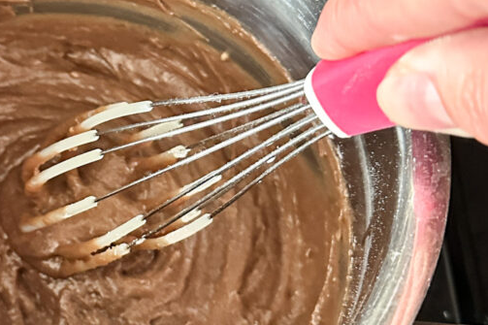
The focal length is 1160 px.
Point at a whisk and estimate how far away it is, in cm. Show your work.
Location: (224, 129)
Edge pixels: (21, 221), (423, 40)
Span in the image = √((423 - 21)² + (221 - 40)²) = 441 px
True span ≈ 11.0 cm
Depth = focal length · true span / span in the image = 1160 · 11.0 / 441 = 28.9 cm
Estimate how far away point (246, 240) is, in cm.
29.9
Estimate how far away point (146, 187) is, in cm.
32.0
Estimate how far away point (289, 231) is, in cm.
29.5
